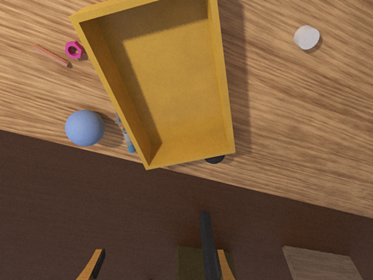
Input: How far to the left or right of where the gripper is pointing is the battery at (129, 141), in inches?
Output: Left: 3 in
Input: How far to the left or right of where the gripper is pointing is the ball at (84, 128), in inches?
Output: Left: 5 in
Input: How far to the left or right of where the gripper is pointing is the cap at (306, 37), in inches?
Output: Right: 7 in
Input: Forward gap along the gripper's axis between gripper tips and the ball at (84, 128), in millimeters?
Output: 217 mm
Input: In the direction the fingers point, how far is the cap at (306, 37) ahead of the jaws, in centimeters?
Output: 21 cm
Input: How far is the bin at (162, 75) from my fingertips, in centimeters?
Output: 26 cm
